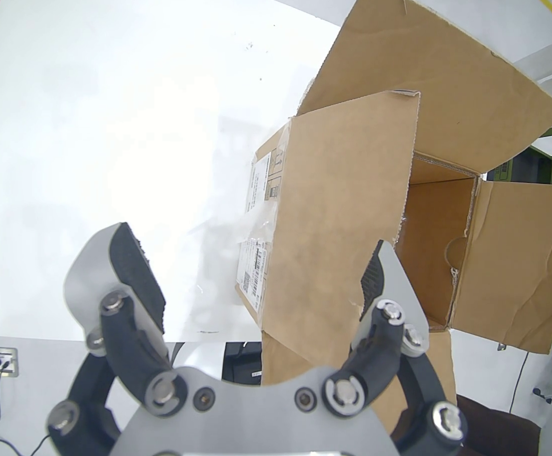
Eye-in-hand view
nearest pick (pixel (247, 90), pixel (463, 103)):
Pixel (463, 103)
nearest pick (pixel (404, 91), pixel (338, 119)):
Pixel (404, 91)
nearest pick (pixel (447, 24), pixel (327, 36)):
Pixel (447, 24)
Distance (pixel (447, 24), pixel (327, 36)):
318 millimeters
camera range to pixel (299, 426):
54 millimeters
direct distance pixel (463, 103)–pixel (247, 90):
297 millimeters
